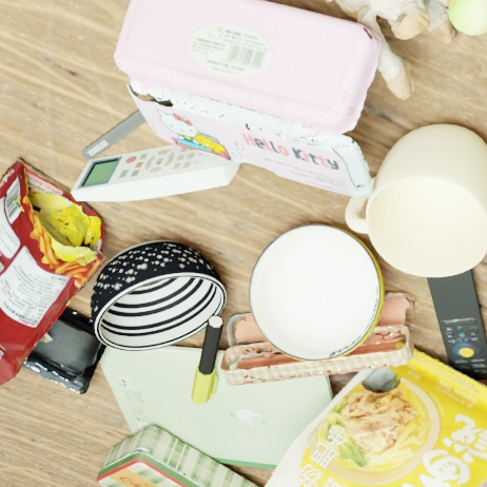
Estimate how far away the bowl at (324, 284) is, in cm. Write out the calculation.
Edges: (316, 224), (316, 360)
True size ≈ 12.0 cm
Size in the image = 360 - 224 = 136 px
Focal length ≈ 970 px
Distance = focal length * true size / size in the image = 970 * 12.0 / 136 = 85.6 cm
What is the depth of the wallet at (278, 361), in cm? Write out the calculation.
Edges: (230, 384), (352, 372)
True size ≈ 12.0 cm
Size in the image = sqrt((352 - 230)^2 + (384 - 372)^2) = 123 px
Distance = focal length * true size / size in the image = 970 * 12.0 / 123 = 94.6 cm
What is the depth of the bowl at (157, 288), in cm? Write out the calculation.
Edges: (92, 295), (226, 295)
True size ≈ 12.1 cm
Size in the image = 226 - 92 = 134 px
Distance = focal length * true size / size in the image = 970 * 12.1 / 134 = 87.6 cm
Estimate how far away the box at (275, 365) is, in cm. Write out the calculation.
Edges: (222, 354), (410, 327)
True size ≈ 17.5 cm
Size in the image = sqrt((410 - 222)^2 + (354 - 327)^2) = 190 px
Distance = focal length * true size / size in the image = 970 * 17.5 / 190 = 89.3 cm
